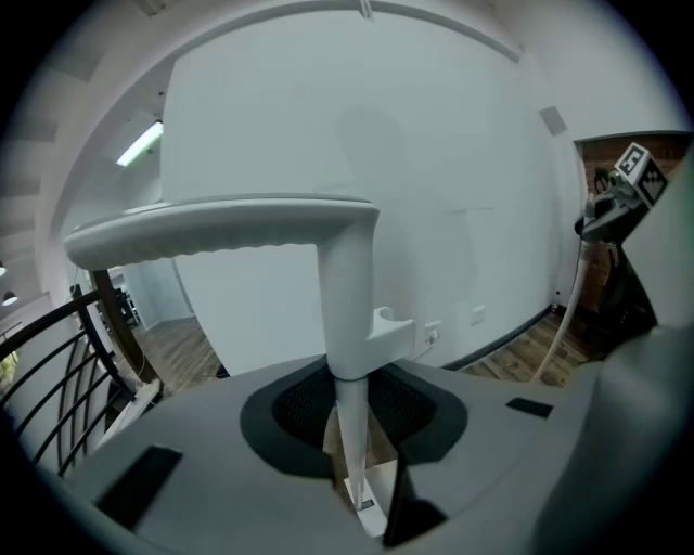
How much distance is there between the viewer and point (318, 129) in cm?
42.9

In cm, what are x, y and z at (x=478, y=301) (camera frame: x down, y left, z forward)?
(12.7, -64.1, 68.2)

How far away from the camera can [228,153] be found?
1.346 ft

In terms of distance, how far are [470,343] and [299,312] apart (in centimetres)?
90.4

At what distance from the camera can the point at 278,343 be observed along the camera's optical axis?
0.625 meters

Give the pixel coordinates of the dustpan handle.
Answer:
[344,325]

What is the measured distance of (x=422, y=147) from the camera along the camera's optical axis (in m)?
0.474

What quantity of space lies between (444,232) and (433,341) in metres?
0.507

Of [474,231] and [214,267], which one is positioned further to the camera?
[474,231]

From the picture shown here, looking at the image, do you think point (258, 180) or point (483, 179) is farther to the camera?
point (483, 179)

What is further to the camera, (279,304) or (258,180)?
(279,304)

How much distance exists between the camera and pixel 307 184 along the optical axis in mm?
481

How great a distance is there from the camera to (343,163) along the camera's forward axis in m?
0.472

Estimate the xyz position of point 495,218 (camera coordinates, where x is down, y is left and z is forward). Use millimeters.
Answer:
(-263, -663, 576)

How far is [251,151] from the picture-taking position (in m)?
0.422

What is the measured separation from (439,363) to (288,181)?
1.084 meters

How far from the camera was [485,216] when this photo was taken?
0.568m

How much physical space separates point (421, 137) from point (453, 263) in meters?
0.511
